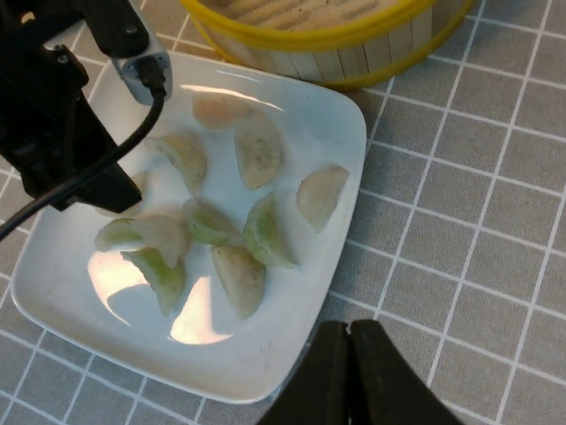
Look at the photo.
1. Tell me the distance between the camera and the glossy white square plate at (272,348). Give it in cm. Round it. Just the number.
36
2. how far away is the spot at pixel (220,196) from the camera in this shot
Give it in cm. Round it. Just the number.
40
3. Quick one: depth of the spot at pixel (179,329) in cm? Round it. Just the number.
39
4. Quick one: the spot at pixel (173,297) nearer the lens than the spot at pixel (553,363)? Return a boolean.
False
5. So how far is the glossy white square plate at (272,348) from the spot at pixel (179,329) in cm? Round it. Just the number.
7
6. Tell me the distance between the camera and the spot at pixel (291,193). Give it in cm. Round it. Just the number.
39
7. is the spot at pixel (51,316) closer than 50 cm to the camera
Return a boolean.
True
